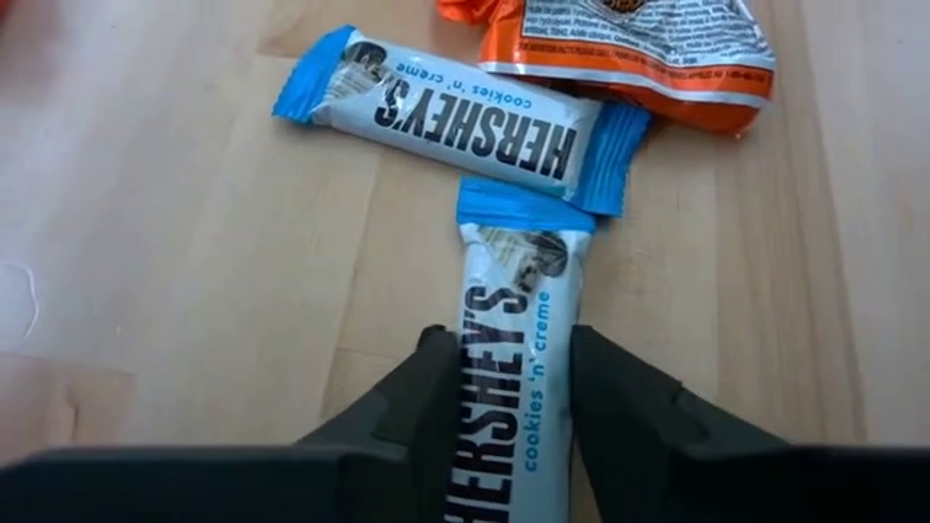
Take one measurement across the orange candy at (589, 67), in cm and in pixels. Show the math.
Actual size ≈ 7.2 cm
Edges: (484, 67), (775, 67)
Size in the image = 775 − 484 = 291 px
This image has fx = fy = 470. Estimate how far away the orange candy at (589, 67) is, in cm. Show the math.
Distance = focal length × actual size ÷ size in the image = 470 × 7.2 ÷ 291 = 11.6 cm
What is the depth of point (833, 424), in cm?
10.7
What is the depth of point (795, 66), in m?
0.138
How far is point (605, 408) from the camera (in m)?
0.079
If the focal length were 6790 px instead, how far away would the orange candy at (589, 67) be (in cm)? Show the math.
Distance = focal length × actual size ÷ size in the image = 6790 × 7.2 ÷ 291 = 168.0 cm
